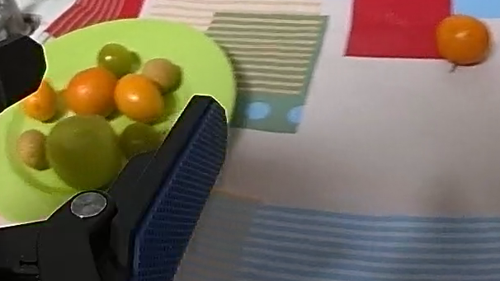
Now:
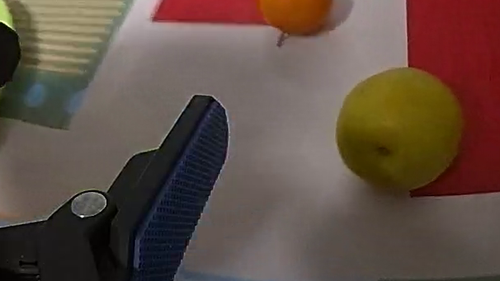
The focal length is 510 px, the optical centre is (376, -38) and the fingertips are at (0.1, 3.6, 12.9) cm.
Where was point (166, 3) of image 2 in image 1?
[353, 42]
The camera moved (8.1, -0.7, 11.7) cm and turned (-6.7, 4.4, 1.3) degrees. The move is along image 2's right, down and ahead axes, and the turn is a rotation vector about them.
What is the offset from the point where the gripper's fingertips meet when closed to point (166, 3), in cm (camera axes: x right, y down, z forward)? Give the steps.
Same point in image 1: (353, 42)
Lens distortion: too large to triangulate
Depth by eye ≈ 29.7 cm
Right of the camera ≈ -13.1 cm
Down from the camera ≈ 2.6 cm
From the fingertips = (right, down, depth) - fingertips = (-13.1, 2.6, 29.7) - (0.1, 3.6, 12.9) = (-13.2, -1.0, 16.8) cm
Is that point where the fingertips would close? no
